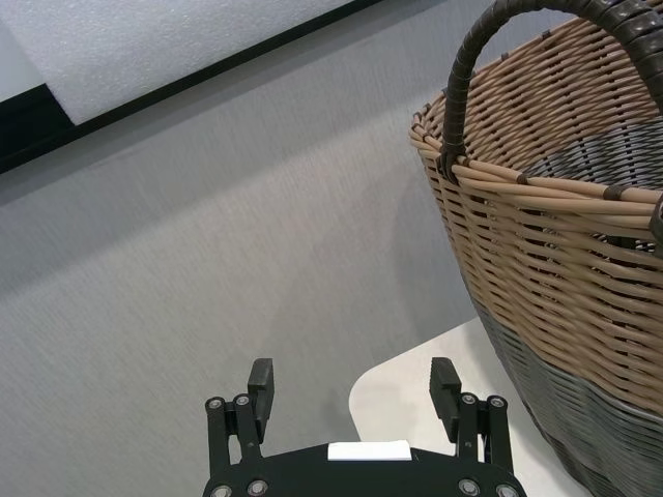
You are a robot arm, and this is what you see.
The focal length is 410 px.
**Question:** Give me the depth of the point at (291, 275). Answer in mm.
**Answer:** Depth: 562 millimeters.

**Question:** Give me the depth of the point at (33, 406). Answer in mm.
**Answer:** Depth: 522 millimeters.

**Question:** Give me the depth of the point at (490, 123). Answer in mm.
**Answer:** Depth: 421 millimeters.

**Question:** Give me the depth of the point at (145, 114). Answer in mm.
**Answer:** Depth: 432 millimeters.

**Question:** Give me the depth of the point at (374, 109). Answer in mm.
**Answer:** Depth: 504 millimeters.

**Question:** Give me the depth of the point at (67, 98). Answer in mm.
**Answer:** Depth: 394 millimeters.

